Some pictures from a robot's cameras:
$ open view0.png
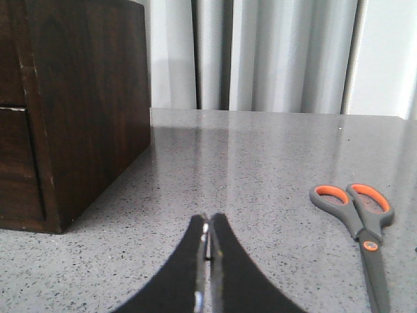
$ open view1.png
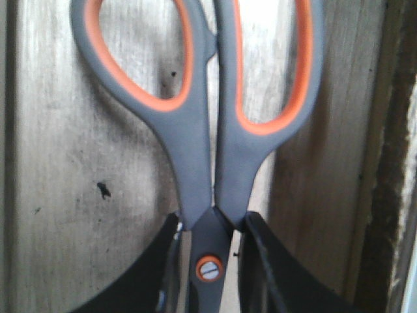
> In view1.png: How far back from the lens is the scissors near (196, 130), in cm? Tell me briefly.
Roughly 10.6 cm from the viewpoint.
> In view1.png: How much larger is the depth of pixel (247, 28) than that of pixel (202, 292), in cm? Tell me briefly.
Roughly 5.3 cm.
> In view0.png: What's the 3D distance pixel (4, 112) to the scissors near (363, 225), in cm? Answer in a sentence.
The distance is about 32.0 cm.
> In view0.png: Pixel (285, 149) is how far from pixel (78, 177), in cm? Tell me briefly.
roughly 32.5 cm
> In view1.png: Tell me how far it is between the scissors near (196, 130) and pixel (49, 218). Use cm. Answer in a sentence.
My estimate is 8.2 cm.
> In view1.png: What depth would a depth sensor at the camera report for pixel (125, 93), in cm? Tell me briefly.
Roughly 10.0 cm.
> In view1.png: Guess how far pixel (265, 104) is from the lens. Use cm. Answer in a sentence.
It's 18.5 cm away.
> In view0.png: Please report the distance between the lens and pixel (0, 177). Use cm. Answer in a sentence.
That's 27.1 cm.
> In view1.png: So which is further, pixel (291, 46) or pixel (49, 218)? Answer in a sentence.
Pixel (291, 46) lies farther out.
